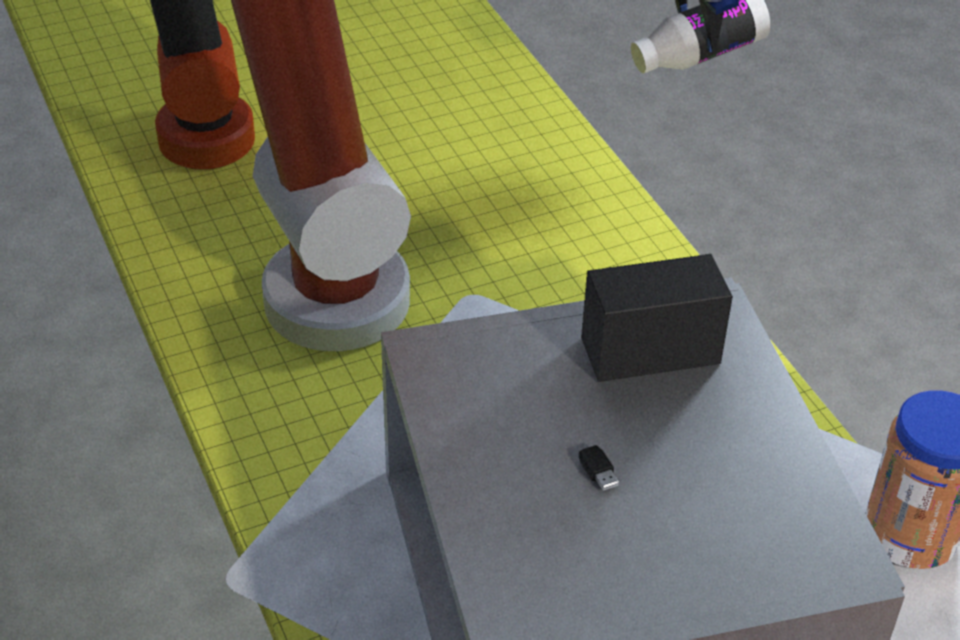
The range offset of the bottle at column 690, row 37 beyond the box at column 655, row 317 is 0.29 m.
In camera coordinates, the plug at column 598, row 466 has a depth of 1.08 m.
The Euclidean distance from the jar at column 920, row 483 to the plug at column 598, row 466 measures 0.26 m.
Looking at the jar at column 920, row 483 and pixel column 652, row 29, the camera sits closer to the jar at column 920, row 483.
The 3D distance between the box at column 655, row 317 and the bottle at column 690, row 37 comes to 0.39 m.
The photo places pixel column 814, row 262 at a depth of 2.88 m.
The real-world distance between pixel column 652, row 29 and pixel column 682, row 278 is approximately 2.40 m.
